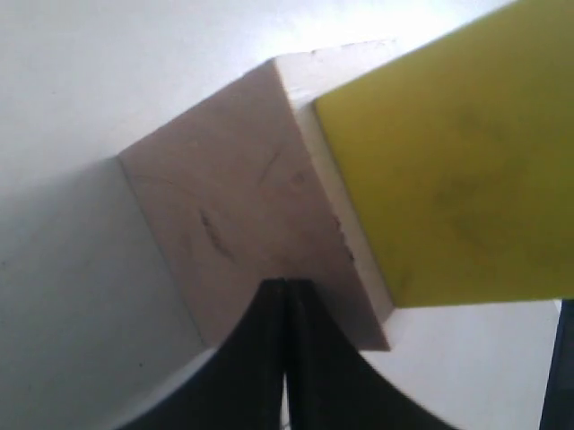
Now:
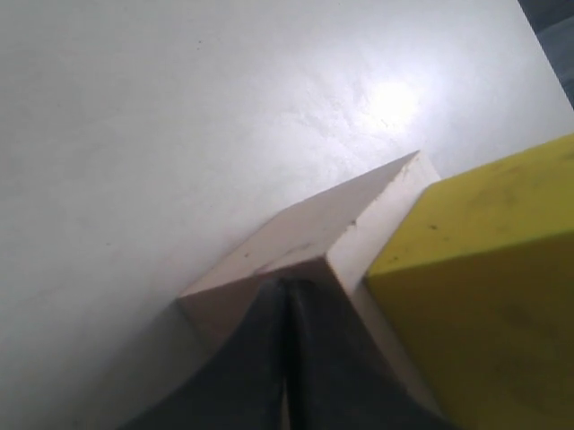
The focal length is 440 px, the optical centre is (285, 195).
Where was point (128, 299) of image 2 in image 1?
[73, 154]
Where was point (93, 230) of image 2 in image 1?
[37, 75]
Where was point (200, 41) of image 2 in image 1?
out of view
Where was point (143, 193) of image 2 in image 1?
[96, 52]
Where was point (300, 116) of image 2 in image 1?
[277, 19]
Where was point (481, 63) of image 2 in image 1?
[465, 16]
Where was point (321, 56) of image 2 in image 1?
out of view
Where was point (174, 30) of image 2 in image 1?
out of view
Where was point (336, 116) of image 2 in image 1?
[314, 29]
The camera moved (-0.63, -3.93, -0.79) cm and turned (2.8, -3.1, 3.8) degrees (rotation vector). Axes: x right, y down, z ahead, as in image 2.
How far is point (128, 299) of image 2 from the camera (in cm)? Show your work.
Match in image 1: (73, 154)
Lens distortion: small
With the camera's turn undone = (73, 154) rotated by (-2.8, 3.1, -3.8) degrees = (101, 189)
Disparity in y = 189 - 299 = -110 px
Pixels from centre = 189 - 195 = -6 px
Depth = (focal length × move down - pixels from centre × move ahead) / disparity = (440 × (-3.93) - (-6) × (-0.79)) / (-110) = (-1729.2 - 4.74) / (-110) = -1733.94 / (-110) = 15.8 cm
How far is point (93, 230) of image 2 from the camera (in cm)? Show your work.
Match in image 1: (37, 75)
Lens distortion: small
With the camera's turn undone = (37, 75) rotated by (-2.8, 3.1, -3.8) degrees = (64, 116)
Disparity in y = 116 - 230 = -114 px
Pixels from centre = 116 - 195 = -79 px
Depth = (focal length × move down - pixels from centre × move ahead) / disparity = (440 × (-3.93) - (-79) × (-0.79)) / (-114) = (-1729.2 - 62.41) / (-114) = -1791.61 / (-114) = 15.7 cm
